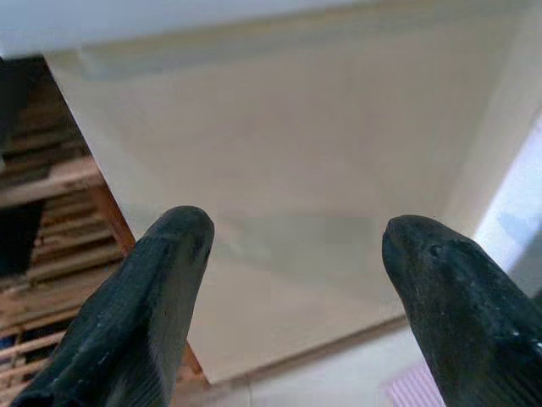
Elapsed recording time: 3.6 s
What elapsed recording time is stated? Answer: The stated elapsed recording time is 3.6 seconds.
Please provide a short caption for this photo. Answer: Dark gripper fingers before a pale panel
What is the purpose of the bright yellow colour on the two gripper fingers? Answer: The fingers are dark, not bright yellow.
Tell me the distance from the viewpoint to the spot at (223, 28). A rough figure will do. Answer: Approximately 11 inches.
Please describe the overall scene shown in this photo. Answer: Two dark gripper fingers extend into the view from the lower corners, in front of a large, plain, cream-coloured surface. Brown wooden slats are visible on the left, and a pale surface with a pink striped item lies at the lower right. The background is somewhat blurred and the view appears tilted.
